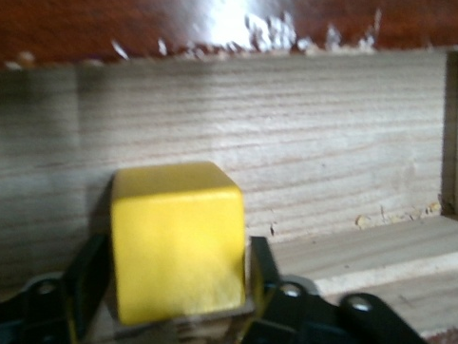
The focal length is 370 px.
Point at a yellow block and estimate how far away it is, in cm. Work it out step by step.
Location: (177, 238)
Endpoints: (112, 248), (245, 238)
Span in pixels = √((245 − 112)² + (248 − 238)²) = 133 px
Real span ≈ 4.9 cm
Depth = focal length × real span / span in pixels = 370 × 4.9 / 133 = 13.6 cm
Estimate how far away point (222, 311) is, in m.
0.149
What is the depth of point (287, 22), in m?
0.098
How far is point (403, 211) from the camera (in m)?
0.215
